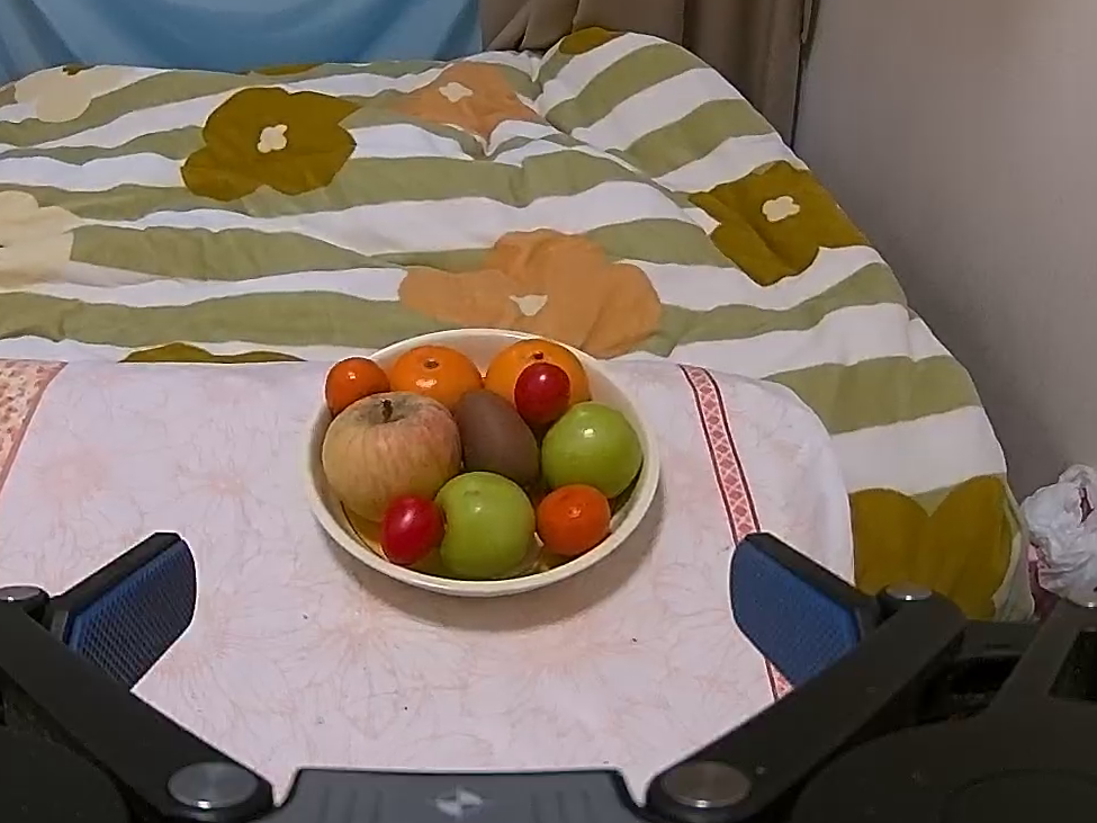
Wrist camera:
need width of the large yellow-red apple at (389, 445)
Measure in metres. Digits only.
0.072
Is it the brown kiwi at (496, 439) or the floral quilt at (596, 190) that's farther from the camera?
floral quilt
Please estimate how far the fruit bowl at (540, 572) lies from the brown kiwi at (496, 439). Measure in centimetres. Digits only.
8.1
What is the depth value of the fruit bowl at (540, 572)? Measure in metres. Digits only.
0.394
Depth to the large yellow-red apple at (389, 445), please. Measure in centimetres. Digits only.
42.2
